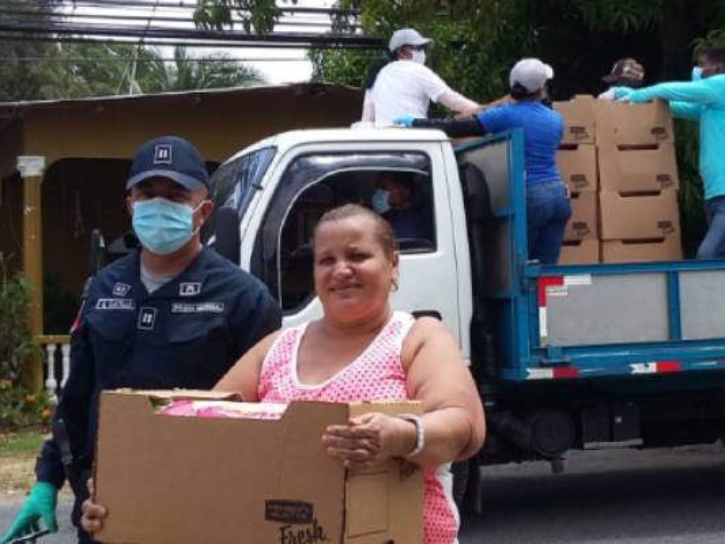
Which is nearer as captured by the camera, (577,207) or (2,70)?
(577,207)

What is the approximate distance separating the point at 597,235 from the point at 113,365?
4.64m

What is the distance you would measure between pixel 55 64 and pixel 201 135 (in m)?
23.1

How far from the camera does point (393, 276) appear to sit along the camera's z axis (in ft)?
9.35

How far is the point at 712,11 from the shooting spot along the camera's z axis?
11.2 meters

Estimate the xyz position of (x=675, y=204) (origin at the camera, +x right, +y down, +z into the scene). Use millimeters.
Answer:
(1735, -373, 7654)

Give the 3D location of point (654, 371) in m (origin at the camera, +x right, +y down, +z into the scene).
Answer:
(1.53, 0.52, 7.20)

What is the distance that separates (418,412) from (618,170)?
5271 millimetres

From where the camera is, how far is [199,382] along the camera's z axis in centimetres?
329

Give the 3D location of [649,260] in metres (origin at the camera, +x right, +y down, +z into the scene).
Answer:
(1.57, -0.06, 7.54)

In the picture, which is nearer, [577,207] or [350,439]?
[350,439]

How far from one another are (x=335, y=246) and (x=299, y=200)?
4.18 metres

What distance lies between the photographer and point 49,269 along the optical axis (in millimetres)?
17683

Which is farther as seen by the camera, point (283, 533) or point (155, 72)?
point (155, 72)

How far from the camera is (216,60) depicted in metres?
33.4

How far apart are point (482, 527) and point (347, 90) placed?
6.67 meters

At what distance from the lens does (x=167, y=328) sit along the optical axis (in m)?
3.30

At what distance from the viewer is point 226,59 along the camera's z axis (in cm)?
3260

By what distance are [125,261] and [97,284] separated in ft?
0.31

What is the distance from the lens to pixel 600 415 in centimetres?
755

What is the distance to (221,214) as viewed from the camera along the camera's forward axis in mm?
6515

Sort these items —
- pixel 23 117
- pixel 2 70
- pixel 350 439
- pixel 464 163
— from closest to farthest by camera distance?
pixel 350 439 < pixel 464 163 < pixel 23 117 < pixel 2 70

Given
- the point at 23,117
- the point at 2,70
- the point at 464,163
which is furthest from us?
the point at 2,70
